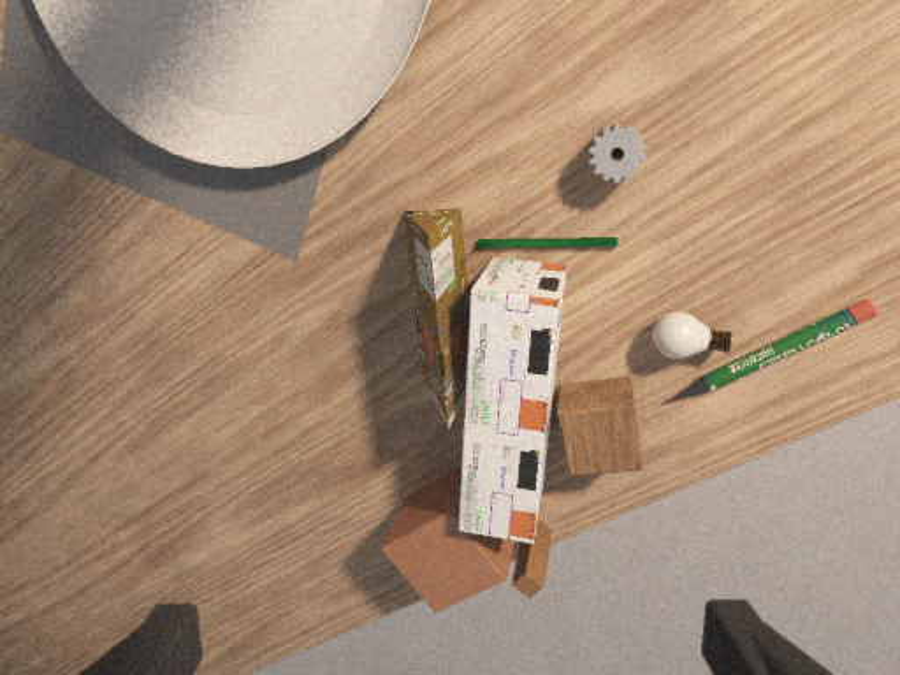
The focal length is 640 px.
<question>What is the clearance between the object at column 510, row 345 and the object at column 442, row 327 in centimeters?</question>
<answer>About 0.7 cm</answer>
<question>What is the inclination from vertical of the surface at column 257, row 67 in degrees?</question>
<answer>About 90 degrees</answer>
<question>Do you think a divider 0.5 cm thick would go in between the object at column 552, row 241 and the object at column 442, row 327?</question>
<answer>Yes</answer>
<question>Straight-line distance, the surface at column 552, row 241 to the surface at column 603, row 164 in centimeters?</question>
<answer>About 5.3 cm</answer>
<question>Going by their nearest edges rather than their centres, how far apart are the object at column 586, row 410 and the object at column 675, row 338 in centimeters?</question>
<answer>About 2.5 cm</answer>
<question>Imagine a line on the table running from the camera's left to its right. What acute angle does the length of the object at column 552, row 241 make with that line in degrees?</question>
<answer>About 3 degrees</answer>
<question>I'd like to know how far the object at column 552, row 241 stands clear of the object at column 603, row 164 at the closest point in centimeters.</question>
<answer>About 3.1 cm</answer>
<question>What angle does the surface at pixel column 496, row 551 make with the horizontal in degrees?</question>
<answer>About 89 degrees</answer>
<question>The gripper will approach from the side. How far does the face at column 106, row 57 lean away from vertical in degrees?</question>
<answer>About 66 degrees</answer>
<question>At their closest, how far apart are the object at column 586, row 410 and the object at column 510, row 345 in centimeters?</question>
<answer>About 0.4 cm</answer>
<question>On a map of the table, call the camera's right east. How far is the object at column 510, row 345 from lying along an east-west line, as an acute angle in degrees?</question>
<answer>About 88 degrees</answer>
